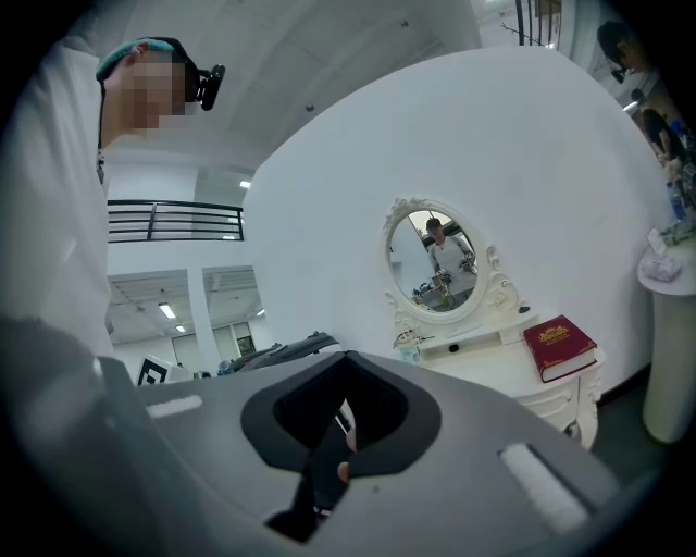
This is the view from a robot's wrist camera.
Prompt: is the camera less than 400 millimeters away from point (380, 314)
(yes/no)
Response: No

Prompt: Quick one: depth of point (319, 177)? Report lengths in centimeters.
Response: 128.8 centimeters

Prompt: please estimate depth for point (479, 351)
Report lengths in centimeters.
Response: 58.2 centimeters

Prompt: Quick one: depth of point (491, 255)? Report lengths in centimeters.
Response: 61.4 centimeters

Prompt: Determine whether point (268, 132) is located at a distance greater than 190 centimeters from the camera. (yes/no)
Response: Yes

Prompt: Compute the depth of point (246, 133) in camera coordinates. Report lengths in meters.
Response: 3.183 meters

